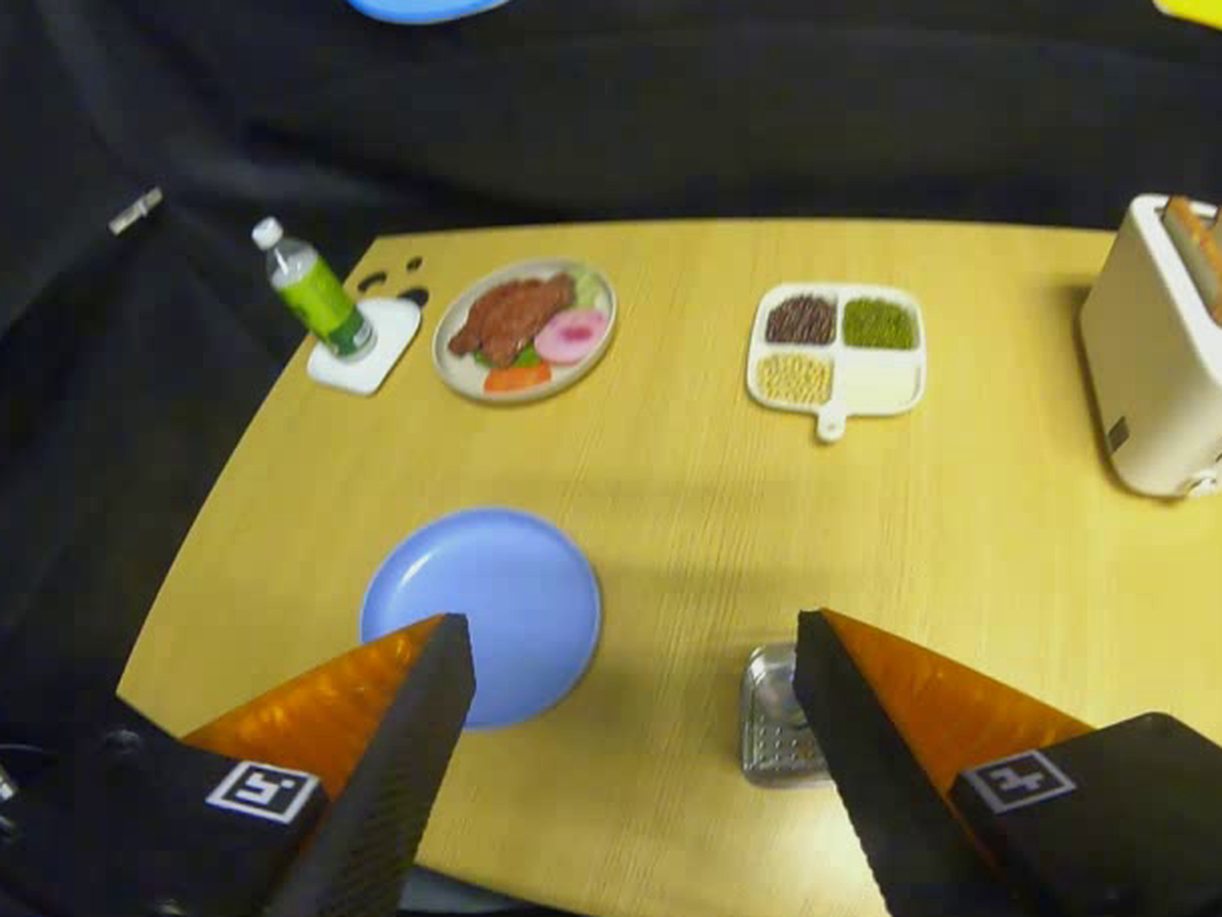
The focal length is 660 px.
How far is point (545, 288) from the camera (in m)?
0.686
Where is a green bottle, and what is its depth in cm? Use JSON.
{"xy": [314, 288], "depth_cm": 64.1}
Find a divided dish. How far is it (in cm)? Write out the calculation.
Pixel: (839, 352)
Edges: (748, 360), (925, 366)
Apparent size = sqrt((925 - 748)**2 + (366 - 360)**2) = 177 px
Real size ~ 16.0 cm
Distance from the camera = focal length * real size / apparent size = 660 * 16.0 / 177 = 59.7 cm
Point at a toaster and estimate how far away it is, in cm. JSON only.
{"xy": [1194, 352], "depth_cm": 30.8}
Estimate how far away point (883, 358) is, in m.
0.552
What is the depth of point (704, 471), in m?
0.533
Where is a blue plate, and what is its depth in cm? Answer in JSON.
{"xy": [501, 590], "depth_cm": 48.1}
